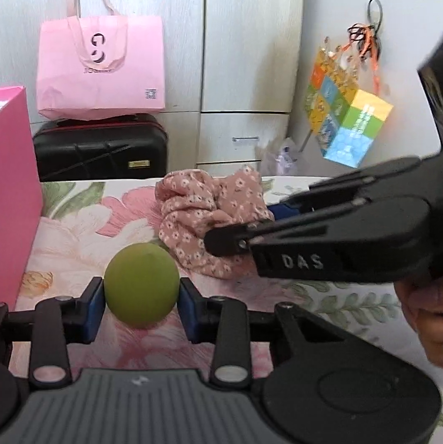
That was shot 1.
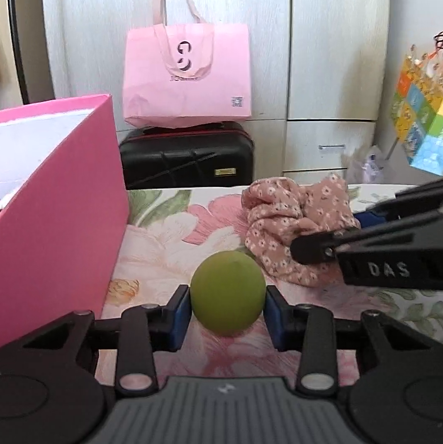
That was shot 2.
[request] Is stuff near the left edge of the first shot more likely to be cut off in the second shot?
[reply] no
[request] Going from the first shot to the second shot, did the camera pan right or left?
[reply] left
